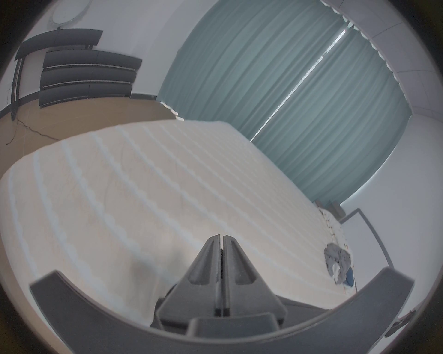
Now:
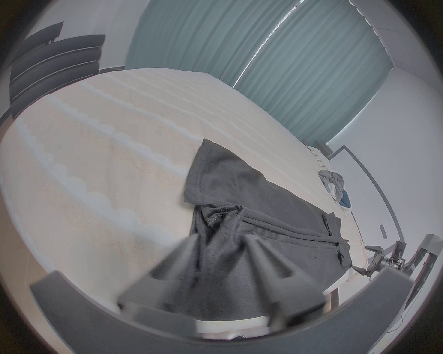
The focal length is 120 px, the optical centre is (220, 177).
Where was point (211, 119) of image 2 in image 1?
[194, 222]
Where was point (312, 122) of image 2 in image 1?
[328, 181]
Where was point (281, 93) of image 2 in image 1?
[299, 151]
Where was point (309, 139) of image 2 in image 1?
[322, 199]
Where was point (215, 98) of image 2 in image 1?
[220, 170]
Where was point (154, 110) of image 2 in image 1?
[123, 217]
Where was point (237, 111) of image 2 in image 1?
[241, 189]
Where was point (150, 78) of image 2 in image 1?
[147, 142]
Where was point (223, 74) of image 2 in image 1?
[244, 125]
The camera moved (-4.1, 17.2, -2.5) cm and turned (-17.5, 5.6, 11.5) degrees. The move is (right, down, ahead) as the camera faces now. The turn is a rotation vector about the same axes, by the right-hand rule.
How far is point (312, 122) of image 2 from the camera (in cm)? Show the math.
Same point in image 1: (328, 181)
Lens distortion: too large to triangulate
Estimated depth ≈ 138.3 cm
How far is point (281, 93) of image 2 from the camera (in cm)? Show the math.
Same point in image 1: (299, 151)
Lens distortion: too large to triangulate
Estimated depth ≈ 120.2 cm
